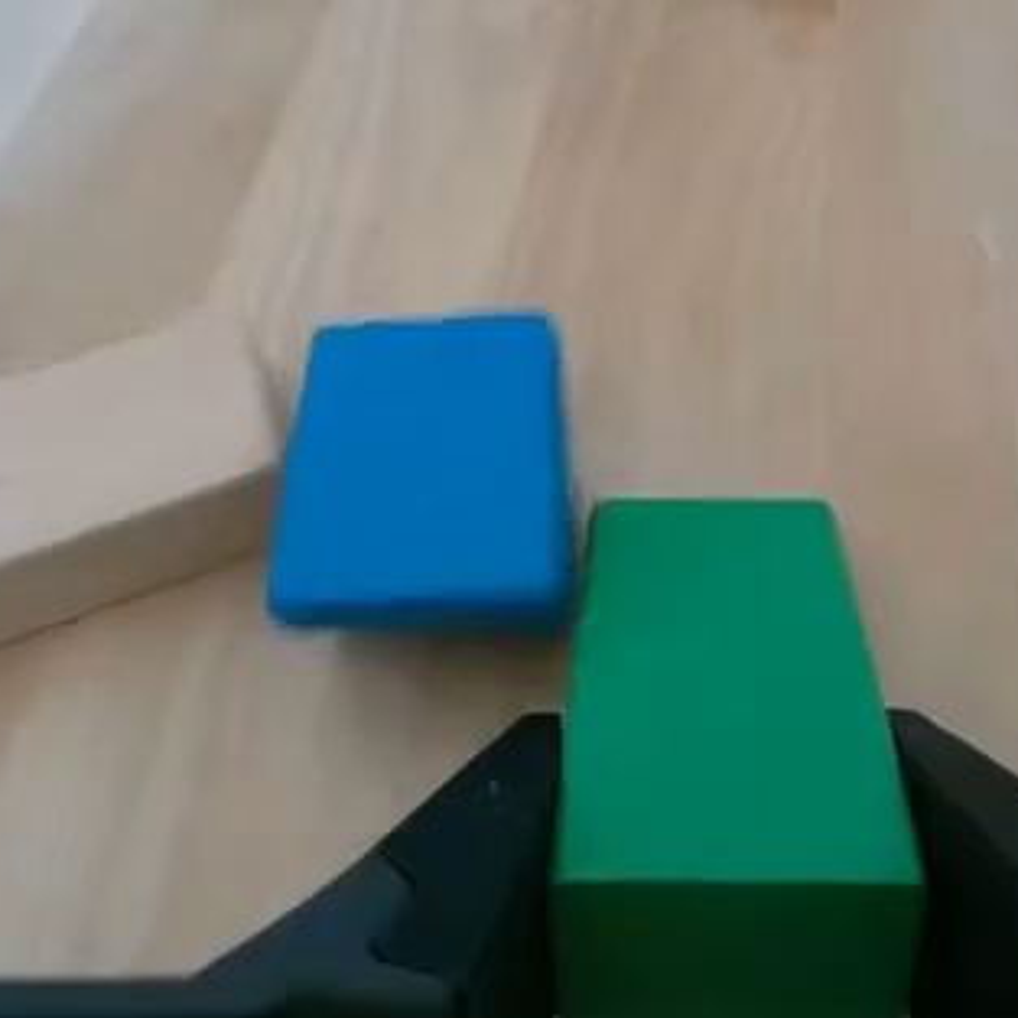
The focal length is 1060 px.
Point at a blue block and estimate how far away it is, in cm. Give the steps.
Position in the image: (424, 466)
Edge pixels: (284, 473), (570, 473)
Size in pixels = 570 − 284 = 286 px
Actual size ≈ 3.1 cm
Distance = focal length × actual size ÷ size in pixels = 1060 × 3.1 ÷ 286 = 11.5 cm
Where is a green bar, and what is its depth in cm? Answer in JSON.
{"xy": [730, 765], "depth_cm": 8.8}
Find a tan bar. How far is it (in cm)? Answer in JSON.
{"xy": [14, 505], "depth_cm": 12.2}
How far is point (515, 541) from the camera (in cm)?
10.5
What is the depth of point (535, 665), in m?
0.121
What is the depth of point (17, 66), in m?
0.195
